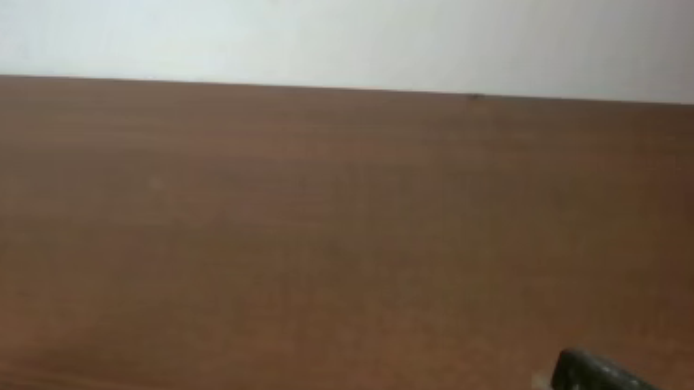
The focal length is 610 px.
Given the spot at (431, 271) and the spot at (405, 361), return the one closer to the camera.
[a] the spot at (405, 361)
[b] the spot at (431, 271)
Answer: [a] the spot at (405, 361)
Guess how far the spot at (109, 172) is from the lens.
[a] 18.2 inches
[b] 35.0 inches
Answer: [a] 18.2 inches
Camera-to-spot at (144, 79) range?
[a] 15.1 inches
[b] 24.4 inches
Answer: [b] 24.4 inches
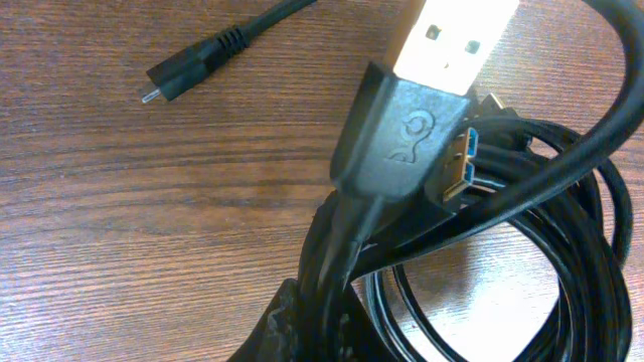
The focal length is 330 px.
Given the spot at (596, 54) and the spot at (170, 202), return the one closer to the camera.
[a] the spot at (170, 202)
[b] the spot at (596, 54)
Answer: [a] the spot at (170, 202)
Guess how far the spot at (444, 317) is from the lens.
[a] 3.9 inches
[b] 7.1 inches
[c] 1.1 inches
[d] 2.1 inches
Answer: [b] 7.1 inches
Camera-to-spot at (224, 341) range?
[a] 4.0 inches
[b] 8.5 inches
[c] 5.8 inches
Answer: [c] 5.8 inches
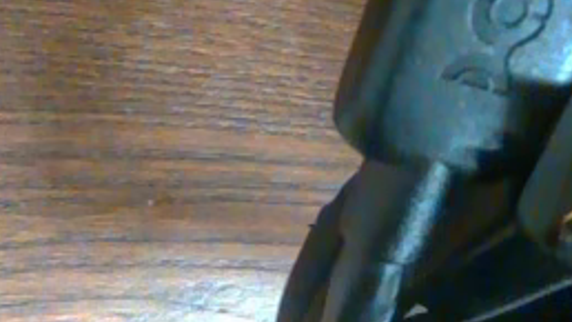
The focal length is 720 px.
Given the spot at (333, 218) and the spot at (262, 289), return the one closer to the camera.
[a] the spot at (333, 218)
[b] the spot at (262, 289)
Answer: [a] the spot at (333, 218)
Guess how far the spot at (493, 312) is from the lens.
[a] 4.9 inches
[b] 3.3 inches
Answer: [b] 3.3 inches
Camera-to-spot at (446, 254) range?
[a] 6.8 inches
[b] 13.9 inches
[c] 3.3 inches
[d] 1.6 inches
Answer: [c] 3.3 inches
